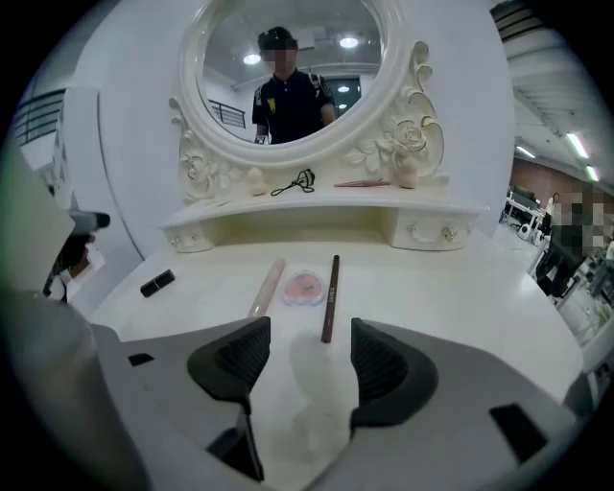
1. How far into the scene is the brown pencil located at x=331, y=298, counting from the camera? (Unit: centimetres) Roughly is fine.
The brown pencil located at x=331, y=298 sits about 16 centimetres away.
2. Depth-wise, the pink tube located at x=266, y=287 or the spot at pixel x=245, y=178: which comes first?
The pink tube located at x=266, y=287 is the nearer one.
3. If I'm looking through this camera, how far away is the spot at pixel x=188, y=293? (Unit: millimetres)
Approximately 189 millimetres.
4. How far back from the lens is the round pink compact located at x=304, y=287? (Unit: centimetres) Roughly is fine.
I'd estimate 18 centimetres.
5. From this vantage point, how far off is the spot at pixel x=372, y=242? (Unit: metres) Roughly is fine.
Its depth is about 0.25 metres.
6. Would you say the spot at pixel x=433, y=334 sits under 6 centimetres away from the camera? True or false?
False.
